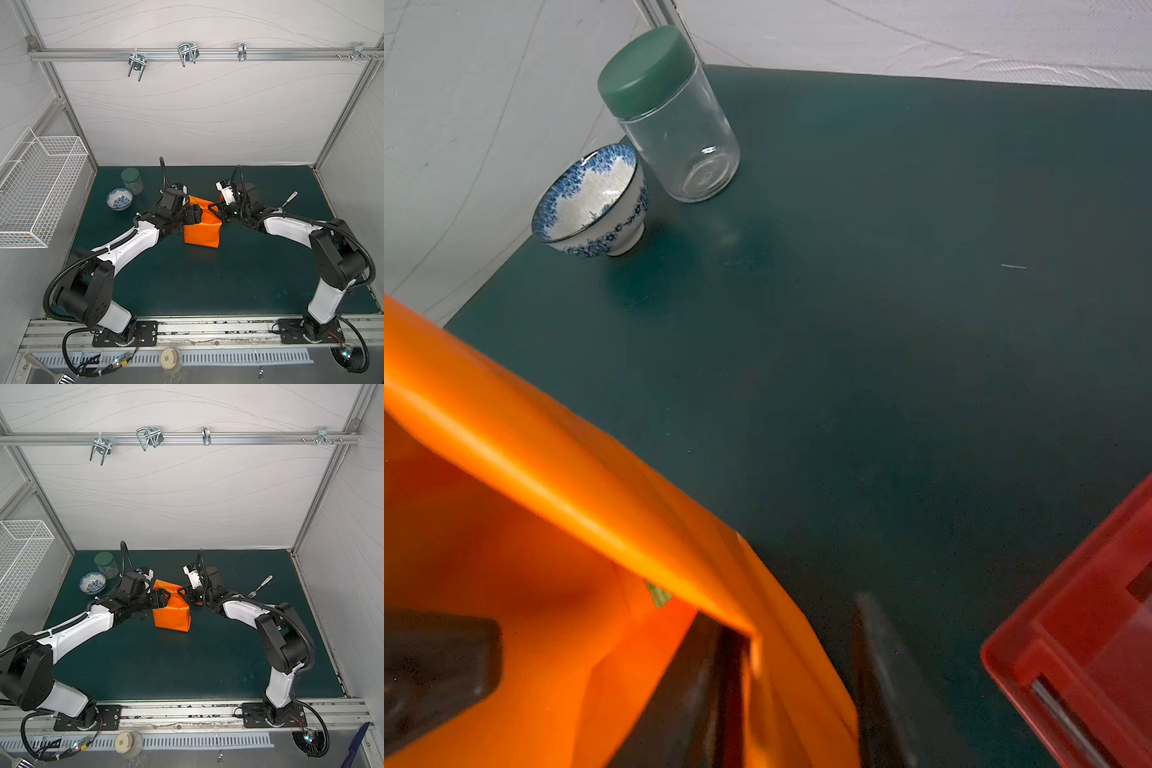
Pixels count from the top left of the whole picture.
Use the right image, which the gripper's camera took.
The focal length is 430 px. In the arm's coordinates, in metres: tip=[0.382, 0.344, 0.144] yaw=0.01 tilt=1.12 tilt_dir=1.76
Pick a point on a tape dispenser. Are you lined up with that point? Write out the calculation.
Tape dispenser: at (1118, 632)
Going straight down, the gripper lands at: (782, 616)
Offset right in the image ~ 0.077 m
Offset up in the image ~ -0.001 m
Image right, in the arm's axes = (cos(yaw), sin(yaw)) = (cos(0.01), sin(0.01)) = (1.000, 0.010)
Image up, in the arm's axes = (-sin(yaw), cos(yaw)) = (-0.010, 1.000)
Move = offset right * image right + offset up * image up = 0.077 * (1.000, 0.010) + (-0.001) * (-0.010, 1.000) = (0.077, 0.000) m
Goal = tip + move = (0.382, 0.344) + (0.077, 0.000) = (0.459, 0.344) m
Length of the move = sqrt(0.077**2 + 0.000**2) = 0.077 m
Lined up (within 0.02 m)? 0.077 >= 0.02, so no
